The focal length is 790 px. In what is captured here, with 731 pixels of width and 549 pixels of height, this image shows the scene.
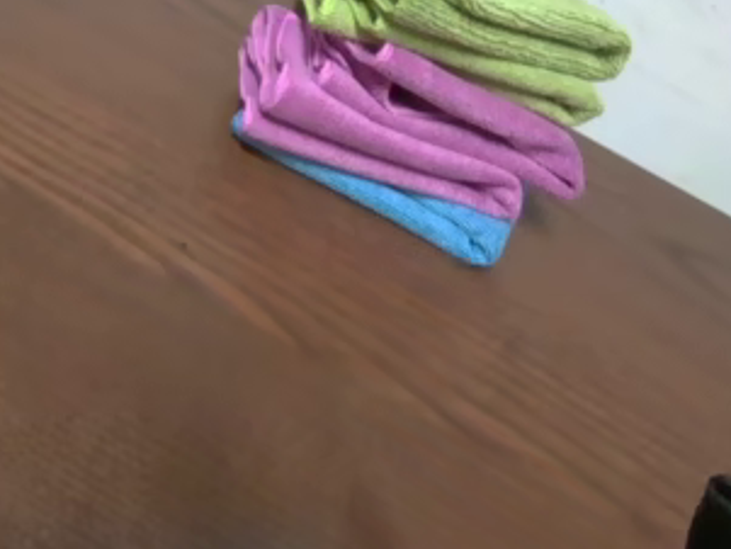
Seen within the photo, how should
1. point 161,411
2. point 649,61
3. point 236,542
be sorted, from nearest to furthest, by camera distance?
point 236,542
point 161,411
point 649,61

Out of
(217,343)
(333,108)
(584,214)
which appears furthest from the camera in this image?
(584,214)

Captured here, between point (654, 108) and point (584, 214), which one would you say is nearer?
point (584, 214)

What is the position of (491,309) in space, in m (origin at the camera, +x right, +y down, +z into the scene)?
(0.063, 0.017, 0.402)

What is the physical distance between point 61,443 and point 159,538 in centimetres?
4.3

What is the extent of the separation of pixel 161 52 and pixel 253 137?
9.3cm

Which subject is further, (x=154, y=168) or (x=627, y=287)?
(x=627, y=287)

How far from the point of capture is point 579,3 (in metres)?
0.414

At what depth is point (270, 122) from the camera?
386mm

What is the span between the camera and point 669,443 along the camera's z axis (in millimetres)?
390

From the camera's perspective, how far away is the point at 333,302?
0.355 metres

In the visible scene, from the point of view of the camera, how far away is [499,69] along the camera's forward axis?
38.2 centimetres

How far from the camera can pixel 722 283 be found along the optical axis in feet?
1.771

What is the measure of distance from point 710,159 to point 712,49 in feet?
0.287

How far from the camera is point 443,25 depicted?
0.353 m

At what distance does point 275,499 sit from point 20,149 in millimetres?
187

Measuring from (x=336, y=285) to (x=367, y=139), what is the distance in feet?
0.249

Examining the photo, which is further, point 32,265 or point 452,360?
point 452,360

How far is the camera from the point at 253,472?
10.83 inches

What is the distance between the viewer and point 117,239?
32.2cm

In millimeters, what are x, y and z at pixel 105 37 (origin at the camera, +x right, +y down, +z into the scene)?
(-144, -131, 423)

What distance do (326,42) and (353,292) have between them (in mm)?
131

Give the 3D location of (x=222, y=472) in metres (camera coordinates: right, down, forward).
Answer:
(-0.049, 0.067, 0.270)
